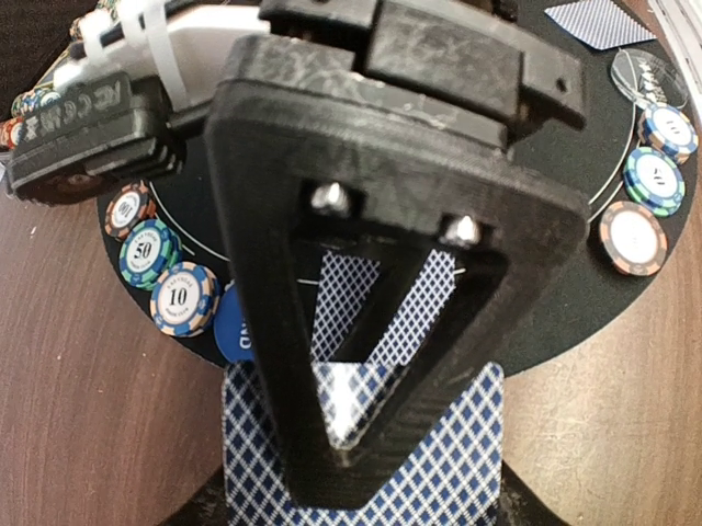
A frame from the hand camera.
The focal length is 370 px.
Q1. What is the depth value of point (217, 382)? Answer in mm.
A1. About 172 millimeters from the camera.

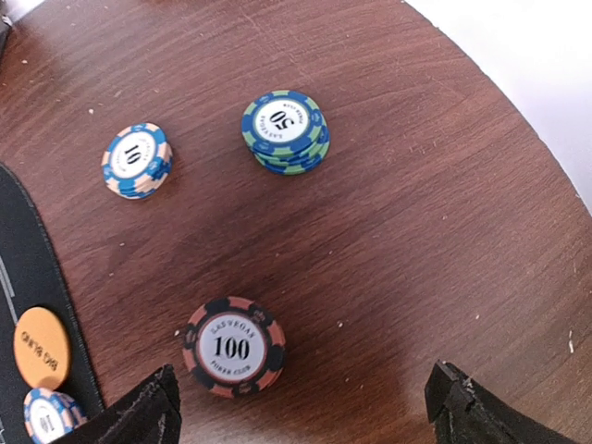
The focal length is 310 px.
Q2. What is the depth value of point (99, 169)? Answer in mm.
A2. About 161 millimeters from the camera.

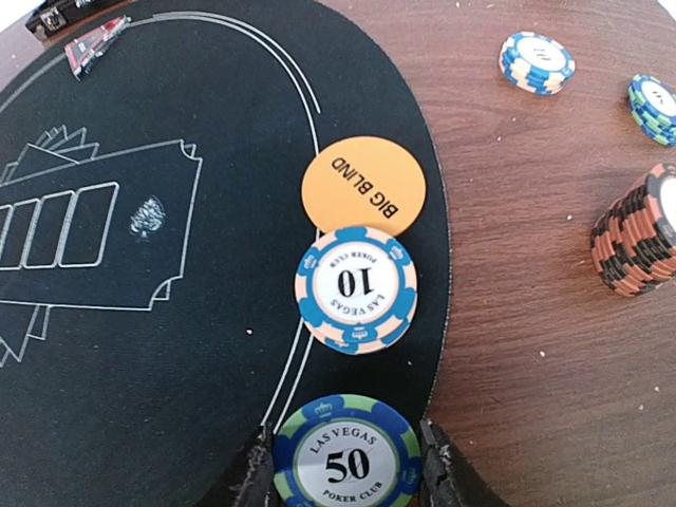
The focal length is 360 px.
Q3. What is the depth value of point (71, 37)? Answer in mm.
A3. About 241 millimeters from the camera.

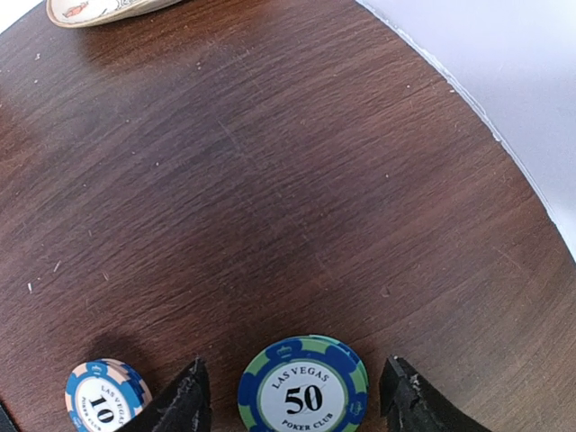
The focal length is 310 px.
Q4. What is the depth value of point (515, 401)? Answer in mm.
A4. About 95 millimeters from the camera.

